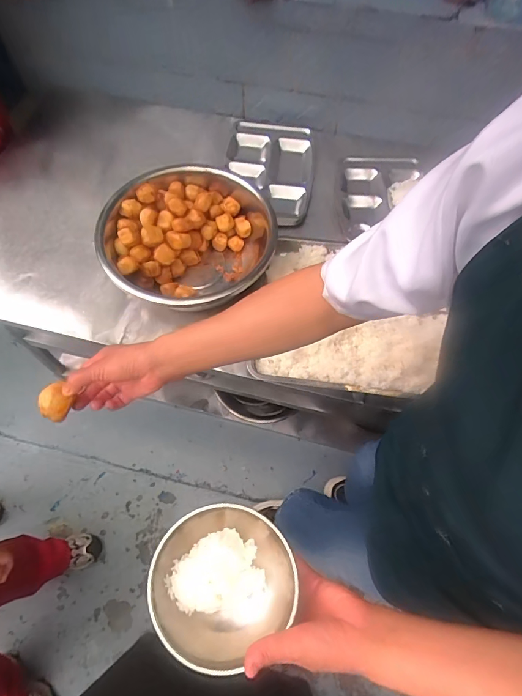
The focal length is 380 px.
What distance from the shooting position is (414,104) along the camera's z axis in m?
1.002

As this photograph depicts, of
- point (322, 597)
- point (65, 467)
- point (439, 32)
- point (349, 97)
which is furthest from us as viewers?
point (65, 467)

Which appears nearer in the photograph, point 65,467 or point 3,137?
point 3,137

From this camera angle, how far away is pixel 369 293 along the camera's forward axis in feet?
1.172

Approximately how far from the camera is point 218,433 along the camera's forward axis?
1.385 m

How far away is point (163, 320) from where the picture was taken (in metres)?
0.869

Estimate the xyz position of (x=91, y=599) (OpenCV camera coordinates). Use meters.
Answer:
(-0.541, 0.801, 1.198)

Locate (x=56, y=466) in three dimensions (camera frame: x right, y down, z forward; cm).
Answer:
(-74.4, 43.3, 136.9)

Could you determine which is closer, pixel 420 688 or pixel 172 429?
pixel 420 688

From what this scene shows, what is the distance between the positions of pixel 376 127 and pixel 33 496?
1637 mm

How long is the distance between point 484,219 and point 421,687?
14.92 inches

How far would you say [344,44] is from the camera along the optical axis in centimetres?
90.7

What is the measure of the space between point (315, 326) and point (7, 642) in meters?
1.466

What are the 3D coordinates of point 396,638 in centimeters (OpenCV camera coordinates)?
(12.3, 26.4, 34.2)

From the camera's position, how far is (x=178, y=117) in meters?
1.176

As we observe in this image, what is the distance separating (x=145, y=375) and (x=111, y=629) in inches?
44.08

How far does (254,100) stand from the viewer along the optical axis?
106.8 centimetres

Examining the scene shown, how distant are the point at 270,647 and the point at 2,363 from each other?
162.5cm

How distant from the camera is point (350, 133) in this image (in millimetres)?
1097

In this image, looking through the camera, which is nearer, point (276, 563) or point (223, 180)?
point (276, 563)

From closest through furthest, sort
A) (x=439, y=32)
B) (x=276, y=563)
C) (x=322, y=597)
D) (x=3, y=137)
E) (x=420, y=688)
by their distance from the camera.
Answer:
(x=420, y=688)
(x=322, y=597)
(x=276, y=563)
(x=439, y=32)
(x=3, y=137)

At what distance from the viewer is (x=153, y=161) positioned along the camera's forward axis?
1226mm

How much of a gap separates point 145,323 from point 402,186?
2.566ft
